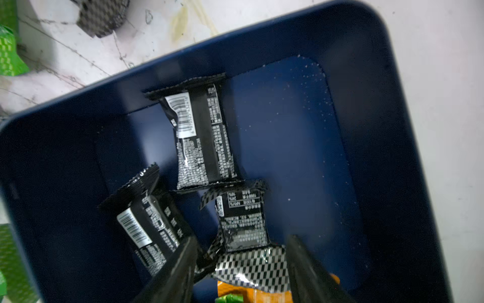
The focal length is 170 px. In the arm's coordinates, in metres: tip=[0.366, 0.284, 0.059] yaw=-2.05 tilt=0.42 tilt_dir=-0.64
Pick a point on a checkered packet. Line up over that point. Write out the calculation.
Checkered packet: pixel (251, 264)
Spot straight below the gripper: (238, 225)
Error right in the picture ≈ 0.010 m
Error up in the picture ≈ -0.026 m
Picture right, in the arm's axes = (cos(yaw), sin(yaw)) = (cos(-2.05), sin(-2.05)) = (-0.461, -0.887)
Picture up, in the arm's axes = (-sin(yaw), cos(yaw)) = (0.887, -0.461)
Move = error right * picture right + error up * picture up = 0.010 * (-0.461, -0.887) + (-0.026) * (0.887, -0.461) = (-0.028, 0.003) m
Goal = tip + move = (0.366, 0.284) + (-0.028, 0.003) = (0.338, 0.287) m
Length of the move = sqrt((-0.028)^2 + 0.003^2) = 0.028 m
Lined up before the move (within 0.02 m)? 0.028 >= 0.02, so no
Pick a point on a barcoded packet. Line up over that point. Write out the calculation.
Barcoded packet: pixel (201, 136)
Spot straight below the gripper: (238, 225)
Error right in the picture ≈ -0.025 m
Error up in the picture ≈ 0.057 m
Picture right, in the arm's axes = (cos(yaw), sin(yaw)) = (cos(-2.05), sin(-2.05)) = (-0.461, -0.887)
Picture up, in the arm's axes = (-sin(yaw), cos(yaw)) = (0.887, -0.461)
Move = error right * picture right + error up * picture up = -0.025 * (-0.461, -0.887) + 0.057 * (0.887, -0.461) = (0.062, -0.004) m
Goal = tip + move = (0.366, 0.284) + (0.062, -0.004) = (0.428, 0.280) m
Length of the move = sqrt(0.062^2 + (-0.004)^2) = 0.062 m
Lined up before the move (within 0.02 m)? 0.062 >= 0.02, so no
